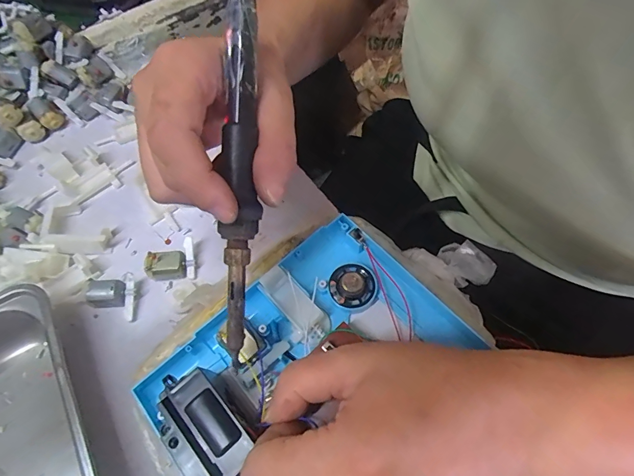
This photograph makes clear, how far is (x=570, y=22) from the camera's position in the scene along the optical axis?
17.0 centimetres

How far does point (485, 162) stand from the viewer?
240 millimetres

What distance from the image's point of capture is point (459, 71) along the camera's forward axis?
0.713ft

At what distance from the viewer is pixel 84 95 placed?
35.6cm

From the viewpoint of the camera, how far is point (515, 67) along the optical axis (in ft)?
0.63

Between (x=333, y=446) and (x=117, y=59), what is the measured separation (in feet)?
1.33

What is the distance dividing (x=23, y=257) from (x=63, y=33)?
239 mm

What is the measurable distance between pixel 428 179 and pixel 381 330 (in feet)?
0.60

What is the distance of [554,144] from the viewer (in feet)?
0.65

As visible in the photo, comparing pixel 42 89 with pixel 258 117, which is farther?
pixel 42 89

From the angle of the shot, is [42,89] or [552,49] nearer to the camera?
[552,49]

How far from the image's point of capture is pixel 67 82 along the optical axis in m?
0.36

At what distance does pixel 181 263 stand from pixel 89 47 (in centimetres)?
25.4

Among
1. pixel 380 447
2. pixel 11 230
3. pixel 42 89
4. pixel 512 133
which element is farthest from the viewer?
pixel 42 89

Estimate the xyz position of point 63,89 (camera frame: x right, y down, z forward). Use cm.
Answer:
(-23.8, -13.9, 35.8)

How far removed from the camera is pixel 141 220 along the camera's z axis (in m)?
0.31

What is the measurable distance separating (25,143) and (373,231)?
32.0 centimetres

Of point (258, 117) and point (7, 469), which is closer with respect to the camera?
point (258, 117)

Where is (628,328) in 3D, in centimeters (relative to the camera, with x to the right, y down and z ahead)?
(27.0, 7.8, 33.0)

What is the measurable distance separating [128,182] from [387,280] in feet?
0.76

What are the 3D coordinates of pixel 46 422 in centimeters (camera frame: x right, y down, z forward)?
(-17.0, 11.6, 23.9)

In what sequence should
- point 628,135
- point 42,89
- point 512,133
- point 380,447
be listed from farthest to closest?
point 42,89 → point 512,133 → point 628,135 → point 380,447

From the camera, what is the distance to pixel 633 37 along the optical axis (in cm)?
15.8
